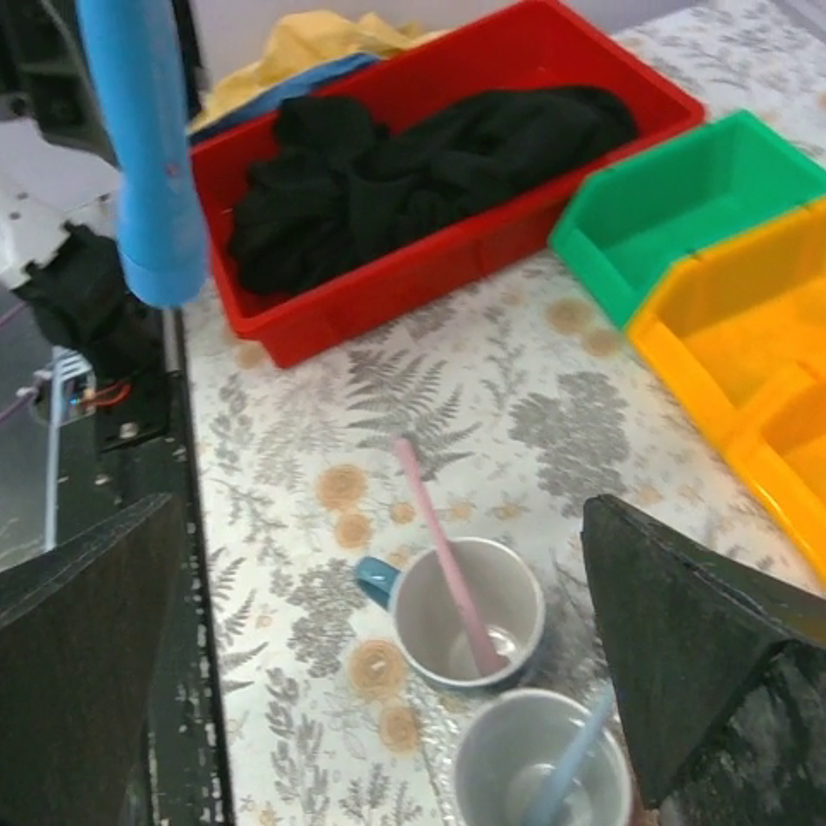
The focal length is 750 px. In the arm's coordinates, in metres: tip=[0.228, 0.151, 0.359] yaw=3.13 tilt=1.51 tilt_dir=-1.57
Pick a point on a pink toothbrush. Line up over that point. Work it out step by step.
Pink toothbrush: pixel (482, 646)
Where the gripper would land: (521, 787)
Offset right in the picture: about -0.016 m
Offset up in the picture: about 0.077 m
Picture right, in the arm's axes = (cos(yaw), sin(yaw)) = (cos(3.13), sin(3.13)) = (-1.000, 0.012)
Picture up, in the arm's axes = (-sin(yaw), cos(yaw)) = (-0.012, -1.000)
Move = offset right * picture right + offset up * picture up = -0.016 * (-1.000, 0.012) + 0.077 * (-0.012, -1.000) = (0.015, -0.077) m
Goal = tip + move = (0.228, 0.151) + (0.015, -0.077) = (0.243, 0.074) m
Length of the move = sqrt(0.015^2 + (-0.077)^2) = 0.078 m
Lined up before the move (within 0.02 m)? 0.078 >= 0.02, so no
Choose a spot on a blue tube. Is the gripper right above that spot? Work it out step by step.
Blue tube: pixel (148, 136)
Where the gripper would land: (521, 787)
Offset right in the picture: about -0.060 m
Offset up in the picture: about 0.110 m
Picture right, in the arm's axes = (cos(yaw), sin(yaw)) = (cos(3.13), sin(3.13)) = (-1.000, 0.012)
Picture up, in the arm's axes = (-sin(yaw), cos(yaw)) = (-0.012, -1.000)
Move = offset right * picture right + offset up * picture up = -0.060 * (-1.000, 0.012) + 0.110 * (-0.012, -1.000) = (0.059, -0.111) m
Goal = tip + move = (0.228, 0.151) + (0.059, -0.111) = (0.287, 0.040) m
Length of the move = sqrt(0.059^2 + (-0.111)^2) = 0.126 m
Lined up (within 0.02 m)? 0.126 >= 0.02, so no
